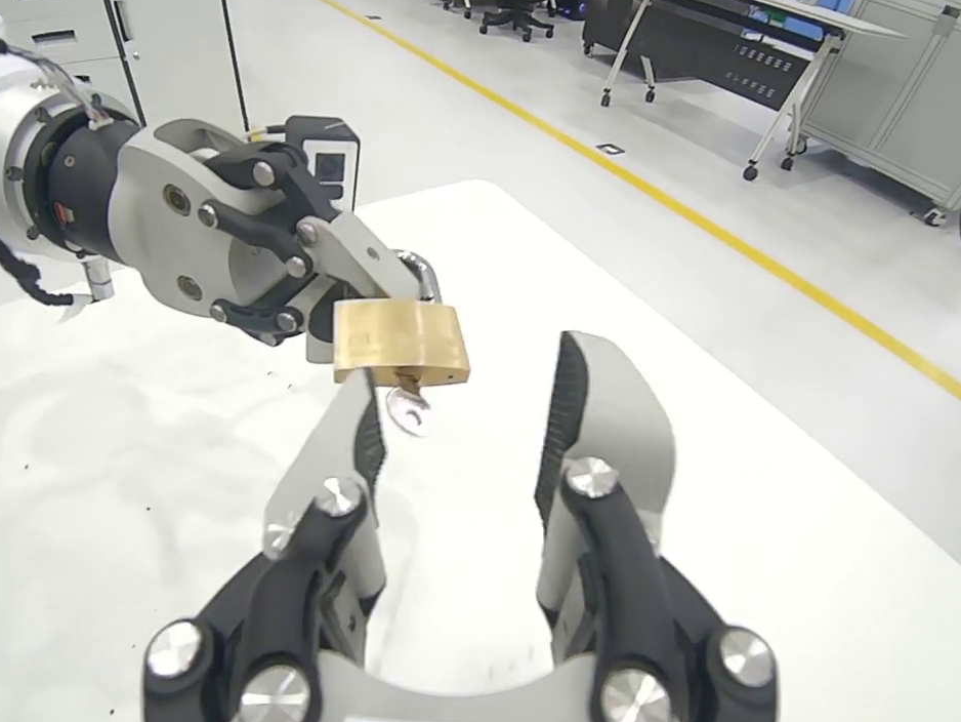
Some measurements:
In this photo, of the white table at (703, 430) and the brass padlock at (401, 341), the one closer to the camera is the brass padlock.
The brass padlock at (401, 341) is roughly 1.3 inches across.
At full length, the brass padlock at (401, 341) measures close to 1.9 inches.
